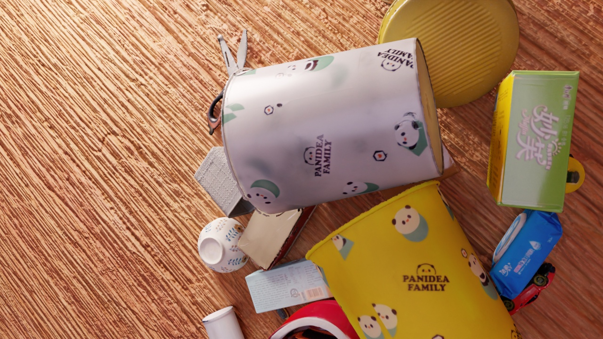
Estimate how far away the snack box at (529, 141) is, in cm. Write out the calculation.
Endpoints: (535, 70), (535, 209)
Actual size ≈ 18.4 cm
Size in pixels = 209 - 70 = 139 px
Focal length ≈ 430 px
Depth = focal length * actual size / size in pixels = 430 * 18.4 / 139 = 56.9 cm
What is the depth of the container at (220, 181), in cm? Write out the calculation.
Endpoints: (212, 147), (246, 214)
Actual size ≈ 14.5 cm
Size in pixels = sqrt((246 - 212)^2 + (214 - 147)^2) = 75 px
Depth = focal length * actual size / size in pixels = 430 * 14.5 / 75 = 83.1 cm
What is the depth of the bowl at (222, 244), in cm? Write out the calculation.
Endpoints: (222, 217), (222, 272)
Actual size ≈ 11.2 cm
Size in pixels = 272 - 217 = 55 px
Depth = focal length * actual size / size in pixels = 430 * 11.2 / 55 = 87.6 cm
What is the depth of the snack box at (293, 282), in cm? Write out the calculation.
Endpoints: (250, 296), (321, 276)
Actual size ≈ 13.8 cm
Size in pixels = sqrt((321 - 250)^2 + (296 - 276)^2) = 74 px
Depth = focal length * actual size / size in pixels = 430 * 13.8 / 74 = 80.2 cm
